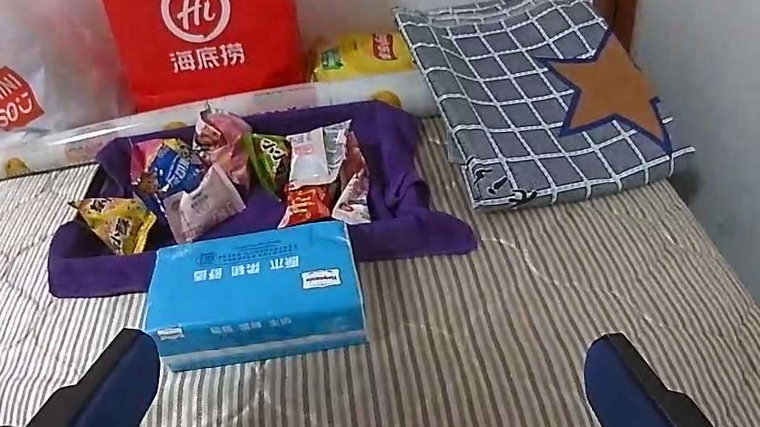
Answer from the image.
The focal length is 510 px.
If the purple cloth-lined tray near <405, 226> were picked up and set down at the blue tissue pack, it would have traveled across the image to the left.
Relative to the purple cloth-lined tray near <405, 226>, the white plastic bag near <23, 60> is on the left in the image.
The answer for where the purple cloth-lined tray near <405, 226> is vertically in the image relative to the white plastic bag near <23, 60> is down.
